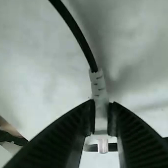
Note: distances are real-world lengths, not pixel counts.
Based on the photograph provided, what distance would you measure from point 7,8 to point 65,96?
0.202 feet

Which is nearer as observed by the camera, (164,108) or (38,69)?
(164,108)

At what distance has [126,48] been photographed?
10.3 centimetres

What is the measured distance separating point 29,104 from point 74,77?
0.197 ft

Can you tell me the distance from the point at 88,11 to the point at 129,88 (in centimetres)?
4.6

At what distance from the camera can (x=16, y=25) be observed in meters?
0.126

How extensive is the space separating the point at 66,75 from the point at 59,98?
25 mm

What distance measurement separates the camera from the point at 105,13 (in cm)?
9.6

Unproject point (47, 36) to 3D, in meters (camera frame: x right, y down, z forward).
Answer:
(-0.019, -0.025, 0.121)

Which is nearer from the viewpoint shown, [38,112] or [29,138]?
[38,112]

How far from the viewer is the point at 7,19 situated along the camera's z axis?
12.6cm

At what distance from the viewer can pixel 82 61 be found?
121 mm

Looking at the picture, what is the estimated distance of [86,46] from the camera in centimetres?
10.7

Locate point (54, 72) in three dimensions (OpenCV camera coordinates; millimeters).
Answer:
(-18, -7, 139)

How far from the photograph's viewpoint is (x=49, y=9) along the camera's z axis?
108 mm

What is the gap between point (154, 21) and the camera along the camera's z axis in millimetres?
88

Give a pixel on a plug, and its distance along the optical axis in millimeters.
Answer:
(97,83), 120 millimeters

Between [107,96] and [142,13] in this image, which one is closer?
[142,13]
